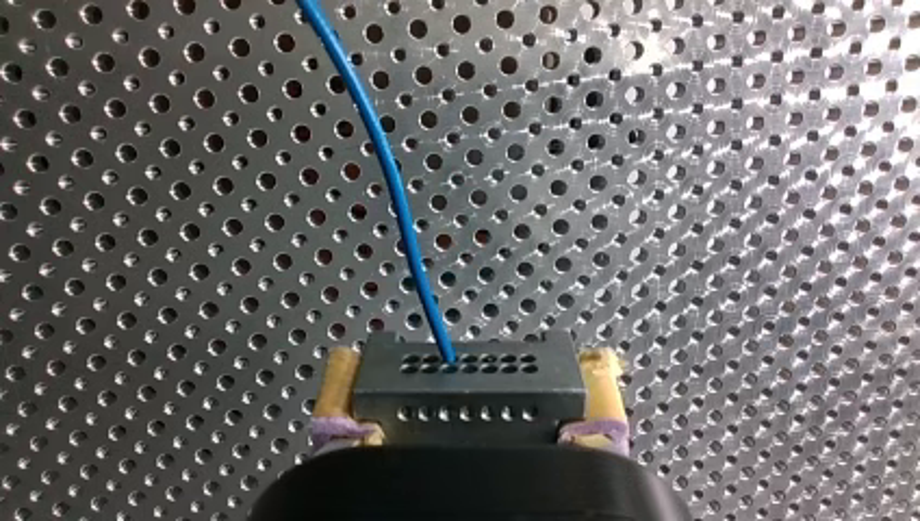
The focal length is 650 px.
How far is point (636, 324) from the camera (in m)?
0.34
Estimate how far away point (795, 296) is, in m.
0.34
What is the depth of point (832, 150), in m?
0.32
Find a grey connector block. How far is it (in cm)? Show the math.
Position in the image: (495, 398)
Opposite edges: (356, 388), (584, 388)
Size in pixels = 584 - 356 = 228 px
Physical size ~ 3.6 cm
Depth = focal length * physical size / size in pixels = 650 * 3.6 / 228 = 10.3 cm
